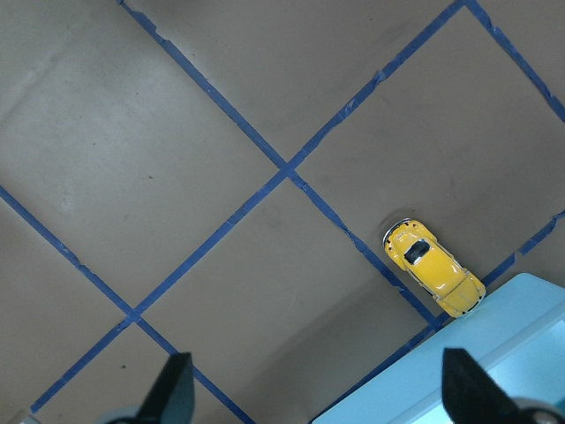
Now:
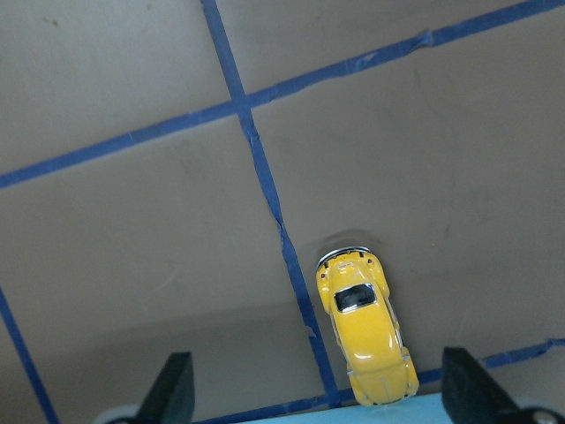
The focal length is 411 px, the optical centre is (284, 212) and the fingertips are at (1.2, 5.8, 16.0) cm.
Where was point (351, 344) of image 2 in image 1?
[430, 281]
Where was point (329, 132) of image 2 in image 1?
[349, 159]
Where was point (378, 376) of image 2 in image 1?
[456, 293]
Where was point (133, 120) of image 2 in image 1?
[225, 212]
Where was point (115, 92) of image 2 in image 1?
[206, 200]
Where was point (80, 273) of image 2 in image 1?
[236, 325]
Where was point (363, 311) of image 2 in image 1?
[426, 257]
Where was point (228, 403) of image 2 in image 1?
[368, 361]
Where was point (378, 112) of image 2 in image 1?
[373, 133]
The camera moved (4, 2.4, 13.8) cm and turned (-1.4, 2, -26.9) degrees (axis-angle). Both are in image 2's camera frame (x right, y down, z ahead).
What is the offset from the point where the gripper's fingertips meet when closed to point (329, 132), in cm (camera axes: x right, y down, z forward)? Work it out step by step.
In image 1: (349, 159)
Lens distortion: small
With the camera's turn undone = (349, 159) rotated by (1.4, -2, 26.9) degrees = (354, 181)
Parallax in y = 181 - 132 = 49 px
Pixels from centre = 181 - 212 = -31 px
Depth = (focal length × move down - pixels from centre × move ahead) / parallax = (411 × 2.4 - (-31) × 13.8) / 49 = (986.4 - (-427.8)) / 49 = 1414.2 / 49 = 28.9 cm
Right of the camera = (x - centre x) × depth / focal length = (329 - 284) × 28.9 / 411 = 3.2 cm
Down from the camera = (y - centre y) × depth / focal length = (132 - 212) × 28.9 / 411 = -5.6 cm
From the fingertips = (right, down, depth) - fingertips = (3.2, -5.6, 28.9) - (1.2, 5.8, 16.0) = (2.0, -11.4, 12.9) cm
Between the fingers? no
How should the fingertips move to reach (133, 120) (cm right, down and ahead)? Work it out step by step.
In image 1: (225, 212)
Lens distortion: small
With the camera's turn undone = (225, 212) rotated by (1.4, -2, 26.9) degrees = (219, 172)
Parallax in x = 219 - 133 = 86 px
Pixels from centre = 219 - 284 = -65 px
Depth = (focal length × move right - pixels from centre × move ahead) / parallax = (411 × 4 - (-65) × 13.8) / 86 = (1644 - (-897)) / 86 = 2541 / 86 = 29.5 cm
Right of the camera = (x - centre x) × depth / focal length = (133 - 284) × 29.5 / 411 = -10.8 cm
Down from the camera = (y - centre y) × depth / focal length = (120 - 212) × 29.5 / 411 = -6.6 cm
From the fingertips = (right, down, depth) - fingertips = (-10.8, -6.6, 29.5) - (1.2, 5.8, 16.0) = (-12.0, -12.4, 13.5) cm
Between the fingers? no
